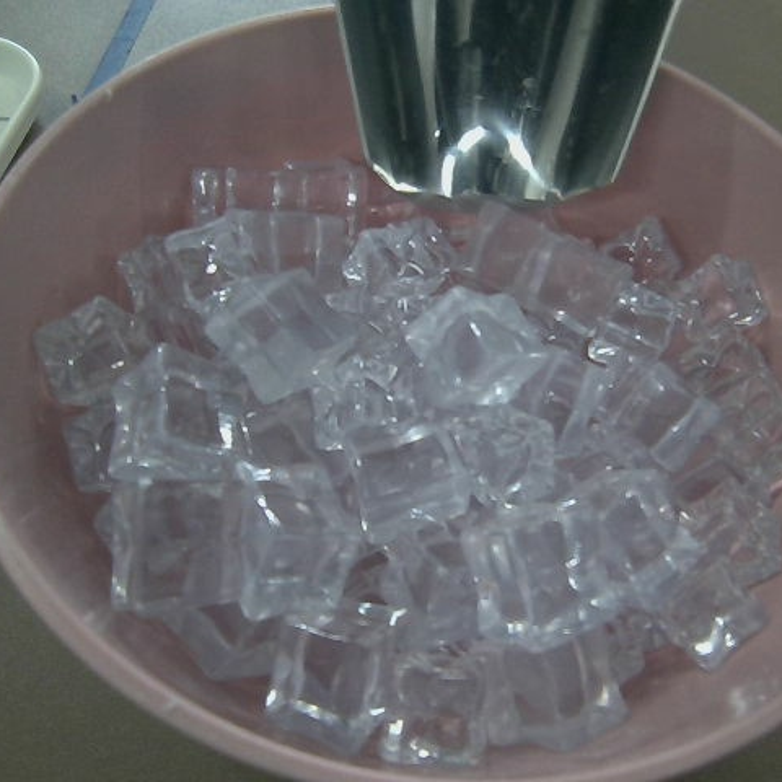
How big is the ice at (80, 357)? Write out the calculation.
Actual size ≈ 2.2 cm
Edges: (47, 376), (139, 326)
Size in the image = √((139 − 47)² + (376 − 326)²) = 105 px
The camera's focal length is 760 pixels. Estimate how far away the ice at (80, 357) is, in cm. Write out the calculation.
Distance from the camera = focal length × actual size ÷ size in the image = 760 × 2.2 ÷ 105 = 15.9 cm
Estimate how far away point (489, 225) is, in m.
0.216
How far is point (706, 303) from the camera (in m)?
0.209
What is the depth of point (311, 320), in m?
0.185
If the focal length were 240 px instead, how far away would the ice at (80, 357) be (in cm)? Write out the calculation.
Distance from the camera = focal length × actual size ÷ size in the image = 240 × 2.2 ÷ 105 = 5.0 cm
